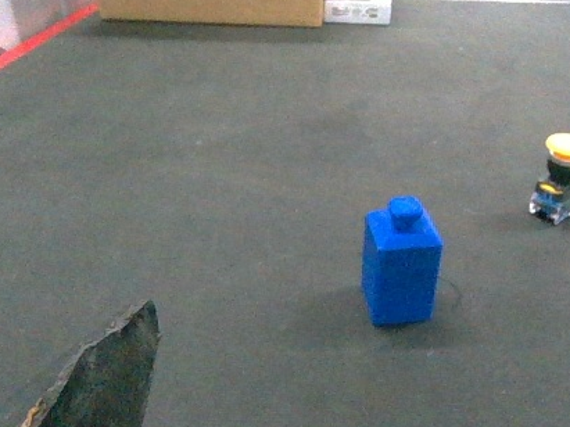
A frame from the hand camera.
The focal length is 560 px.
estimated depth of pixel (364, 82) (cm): 86.1
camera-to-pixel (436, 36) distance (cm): 109.5
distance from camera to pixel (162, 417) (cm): 35.1
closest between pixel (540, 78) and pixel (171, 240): pixel (171, 240)
